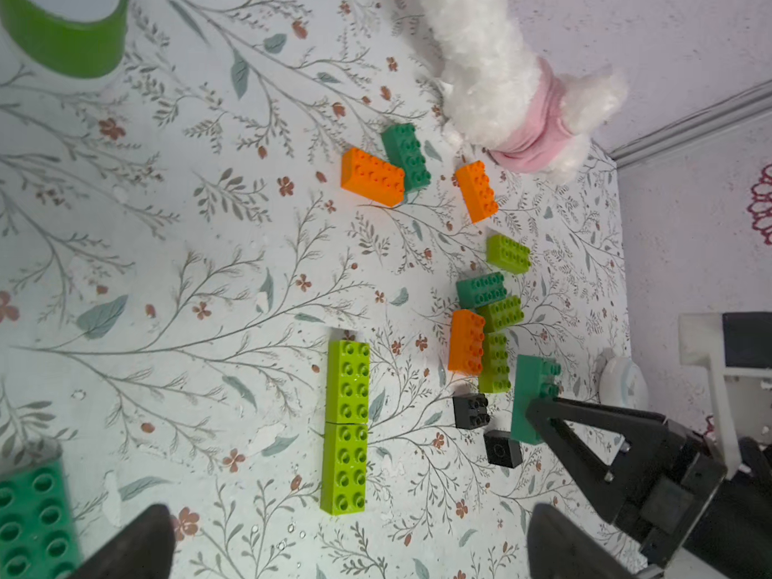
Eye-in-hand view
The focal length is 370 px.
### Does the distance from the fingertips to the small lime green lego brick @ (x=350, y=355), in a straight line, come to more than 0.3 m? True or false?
false

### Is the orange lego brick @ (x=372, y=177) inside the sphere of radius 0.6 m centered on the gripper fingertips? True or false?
true

